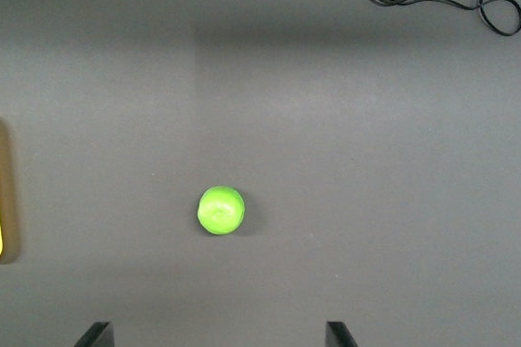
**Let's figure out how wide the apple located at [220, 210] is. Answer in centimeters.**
7.2 cm.

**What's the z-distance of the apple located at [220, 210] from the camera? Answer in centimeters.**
55.7 cm.

